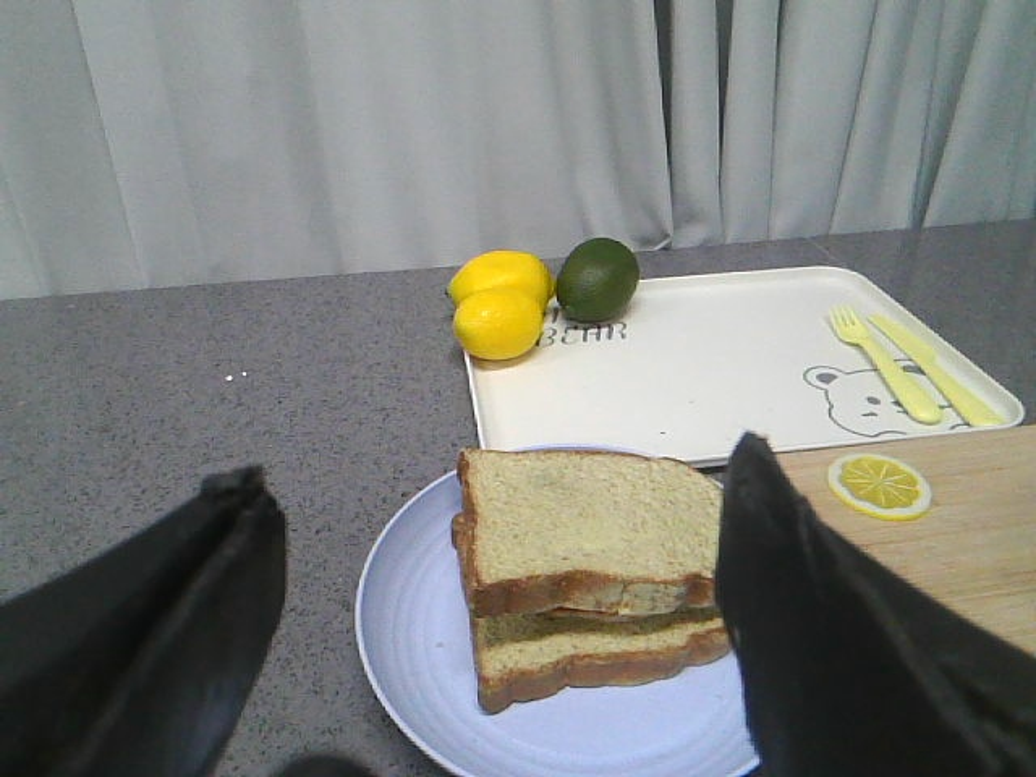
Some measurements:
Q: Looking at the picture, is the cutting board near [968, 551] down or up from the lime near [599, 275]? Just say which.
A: Down
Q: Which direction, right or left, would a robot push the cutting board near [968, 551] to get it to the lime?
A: Left
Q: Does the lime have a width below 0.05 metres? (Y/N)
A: N
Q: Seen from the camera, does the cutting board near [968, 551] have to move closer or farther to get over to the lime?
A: Farther
